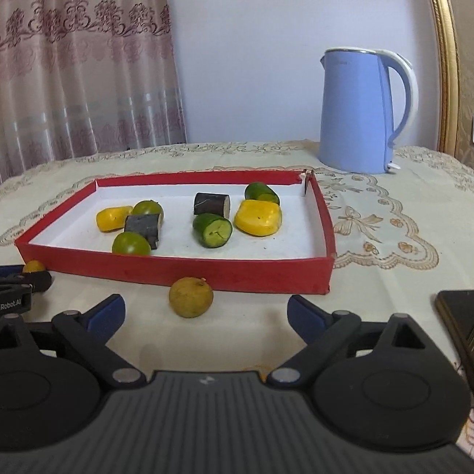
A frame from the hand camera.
If this image were displayed mirrored, would the blue kettle show up on the left or right half?
Answer:
Left
From the camera's viewpoint, on which side of the blue kettle is the round yellow fruit seen at x=191, y=295 not located: left or right?
Answer:
Right
If a gripper is opened to exactly fit the blue kettle and then used on the round yellow fruit seen at x=191, y=295, would the opening be too narrow or too wide?
Answer:
Too wide
In a Cartesian frame with y pointing up over the image, would subtracting the y of the round yellow fruit seen at x=191, y=295 from the y of the blue kettle give a negative or positive number?
Answer:
Positive
When painting this scene from back to front, would the round yellow fruit seen at x=191, y=295 be painted after the blue kettle?
Answer:
Yes
Set down on a tray, which would leave more free space on it, the round yellow fruit seen at x=191, y=295 or the blue kettle?
Answer:
The round yellow fruit
